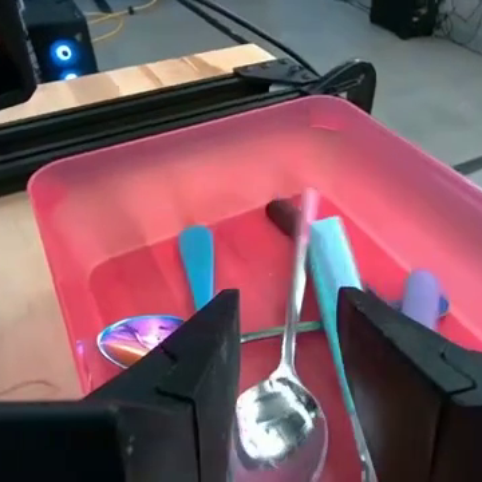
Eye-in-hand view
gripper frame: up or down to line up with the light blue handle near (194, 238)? Move down.
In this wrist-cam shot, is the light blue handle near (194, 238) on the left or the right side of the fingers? Left!
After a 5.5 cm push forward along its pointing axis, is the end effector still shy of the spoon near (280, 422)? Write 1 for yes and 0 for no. 0
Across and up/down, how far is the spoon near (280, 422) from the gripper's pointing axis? Go 0.003 m to the left and 0.075 m down.
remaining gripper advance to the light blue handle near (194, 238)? The light blue handle near (194, 238): 0.161 m.
